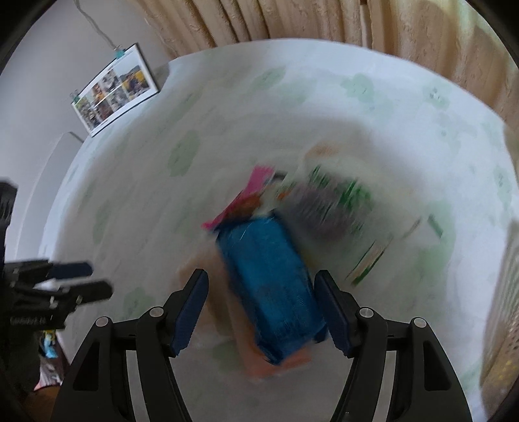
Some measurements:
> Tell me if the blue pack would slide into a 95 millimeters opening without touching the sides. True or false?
true
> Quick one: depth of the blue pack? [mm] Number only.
111
